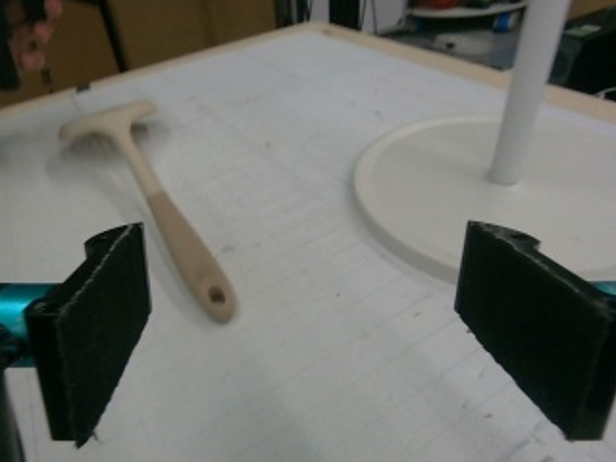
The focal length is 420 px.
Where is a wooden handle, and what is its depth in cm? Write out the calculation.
Position in the image: (195, 264)
Opposite edges: (175, 267), (204, 248)
Size in the image = sqrt((204 - 175)^2 + (267 - 248)^2) = 35 px
Physical size: about 2.2 cm
Distance from the camera = focal length * physical size / size in the image = 420 * 2.2 / 35 = 26.4 cm
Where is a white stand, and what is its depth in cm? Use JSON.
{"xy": [588, 201], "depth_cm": 26.3}
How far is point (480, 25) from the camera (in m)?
2.626
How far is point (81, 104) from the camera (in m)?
0.540
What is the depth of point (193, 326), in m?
0.239
